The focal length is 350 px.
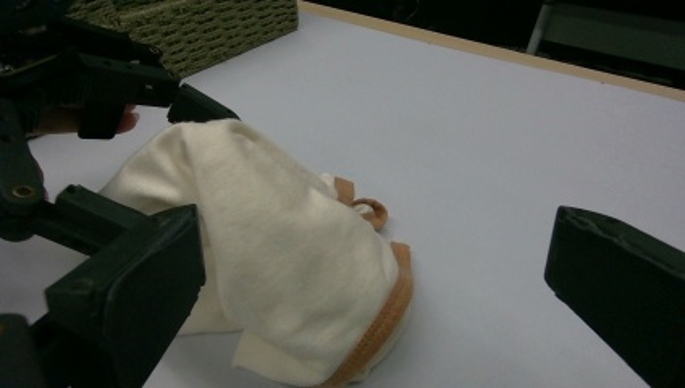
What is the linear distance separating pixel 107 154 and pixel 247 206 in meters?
0.237

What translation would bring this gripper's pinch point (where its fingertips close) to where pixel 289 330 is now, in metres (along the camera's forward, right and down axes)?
(0.023, -0.029, 0.047)

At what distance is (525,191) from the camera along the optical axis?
0.844ft

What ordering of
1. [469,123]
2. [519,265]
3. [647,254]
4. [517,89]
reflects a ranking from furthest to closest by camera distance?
[517,89], [469,123], [519,265], [647,254]

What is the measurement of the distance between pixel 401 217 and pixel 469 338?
0.087m

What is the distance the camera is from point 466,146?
0.297 m

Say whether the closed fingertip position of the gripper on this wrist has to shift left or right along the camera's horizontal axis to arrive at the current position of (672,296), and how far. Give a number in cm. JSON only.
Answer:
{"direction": "right", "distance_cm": 5.0}

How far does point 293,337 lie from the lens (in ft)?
0.449

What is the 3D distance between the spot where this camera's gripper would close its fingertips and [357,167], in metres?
0.169

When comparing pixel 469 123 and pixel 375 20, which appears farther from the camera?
pixel 375 20

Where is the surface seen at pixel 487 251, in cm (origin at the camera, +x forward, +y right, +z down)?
(21.9, 9.1, 3.6)

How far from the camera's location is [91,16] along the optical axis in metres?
0.305

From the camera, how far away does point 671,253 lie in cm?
6.7

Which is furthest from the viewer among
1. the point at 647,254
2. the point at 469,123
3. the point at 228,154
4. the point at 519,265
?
the point at 469,123

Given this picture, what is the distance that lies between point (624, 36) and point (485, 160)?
4.859ft

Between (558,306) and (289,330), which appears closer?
(289,330)

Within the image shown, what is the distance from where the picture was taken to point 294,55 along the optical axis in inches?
16.99

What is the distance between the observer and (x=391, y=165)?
11.00 inches

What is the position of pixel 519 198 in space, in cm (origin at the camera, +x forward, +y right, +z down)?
(25.3, 12.8, 0.3)

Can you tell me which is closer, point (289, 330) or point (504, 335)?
point (289, 330)

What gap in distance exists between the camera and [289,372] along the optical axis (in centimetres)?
15.8

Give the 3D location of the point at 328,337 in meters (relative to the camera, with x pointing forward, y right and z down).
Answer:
(0.140, -0.005, 0.057)

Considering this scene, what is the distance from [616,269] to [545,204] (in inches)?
7.79

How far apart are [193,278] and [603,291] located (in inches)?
3.60

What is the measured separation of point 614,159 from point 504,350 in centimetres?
20.6

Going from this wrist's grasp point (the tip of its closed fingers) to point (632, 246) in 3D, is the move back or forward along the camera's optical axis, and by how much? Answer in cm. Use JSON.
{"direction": "back", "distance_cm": 4.3}

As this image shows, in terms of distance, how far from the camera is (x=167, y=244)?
0.070 m
